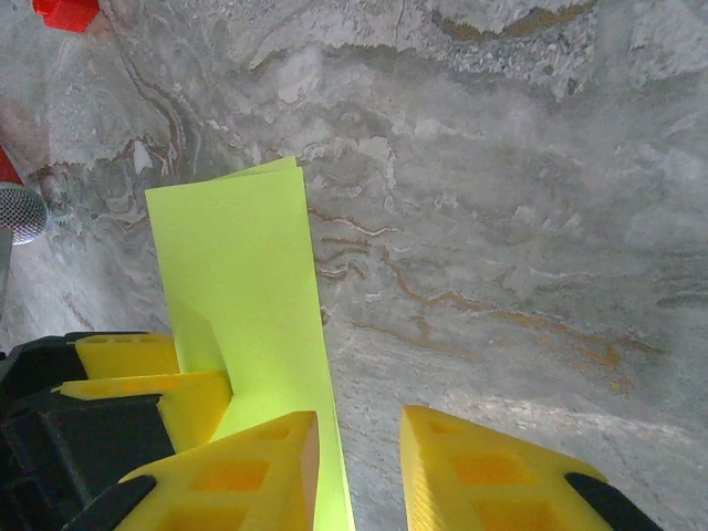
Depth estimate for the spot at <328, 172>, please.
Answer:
Roughly 15.1 cm from the viewpoint.
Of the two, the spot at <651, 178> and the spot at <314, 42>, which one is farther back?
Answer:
My answer is the spot at <314, 42>.
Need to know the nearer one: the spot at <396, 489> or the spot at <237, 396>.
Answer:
The closer one is the spot at <396, 489>.
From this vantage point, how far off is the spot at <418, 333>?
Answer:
About 13.9 cm from the camera.
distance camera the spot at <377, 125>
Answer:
That's 13.3 cm.
